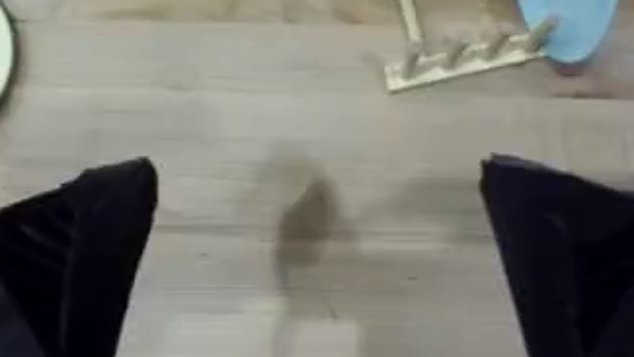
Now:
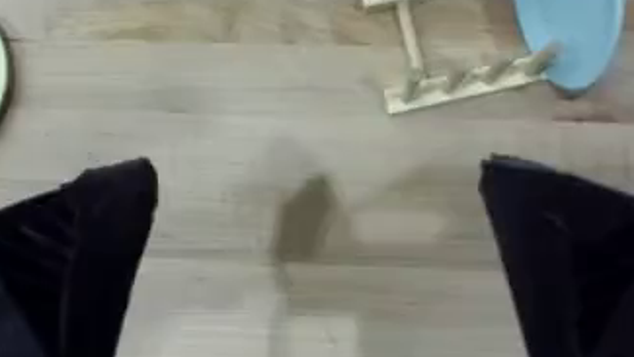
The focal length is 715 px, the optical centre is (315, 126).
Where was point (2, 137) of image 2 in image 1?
[7, 115]
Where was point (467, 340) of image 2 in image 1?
[467, 315]
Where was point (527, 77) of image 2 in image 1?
[526, 53]
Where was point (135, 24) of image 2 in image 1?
[138, 4]
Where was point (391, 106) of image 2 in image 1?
[390, 83]
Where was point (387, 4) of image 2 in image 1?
out of view
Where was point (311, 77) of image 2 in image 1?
[312, 55]
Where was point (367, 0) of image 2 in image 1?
out of view
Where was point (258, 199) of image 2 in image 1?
[259, 176]
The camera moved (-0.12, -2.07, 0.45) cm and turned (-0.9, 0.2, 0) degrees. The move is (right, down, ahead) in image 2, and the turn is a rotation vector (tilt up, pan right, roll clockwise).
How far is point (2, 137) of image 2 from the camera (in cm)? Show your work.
In image 1: (7, 115)
Lens distortion: small
Without the rotation = (7, 115) rotated by (0.9, -0.2, 0) degrees = (4, 104)
Disparity in y = 104 − 137 = -33 px
Pixels from centre = 104 − 126 = -22 px
Depth = (focal length × move down − pixels from centre × move ahead) / disparity = (715 × (-2.07) − (-22) × 0.45) / (-33) = (-1480.05 − (-9.9)) / (-33) = -1470.15 / (-33) = 44.6 cm
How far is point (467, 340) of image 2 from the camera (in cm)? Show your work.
In image 1: (467, 315)
Lens distortion: small
Without the rotation = (467, 315) rotated by (0.9, -0.2, 0) degrees = (464, 303)
Disparity in y = 303 − 340 = -37 px
Pixels from centre = 303 − 126 = 177 px
Depth = (focal length × move down − pixels from centre × move ahead) / disparity = (715 × (-2.07) − 177 × 0.45) / (-37) = (-1480.05 − 79.65) / (-37) = -1559.7 / (-37) = 42.2 cm
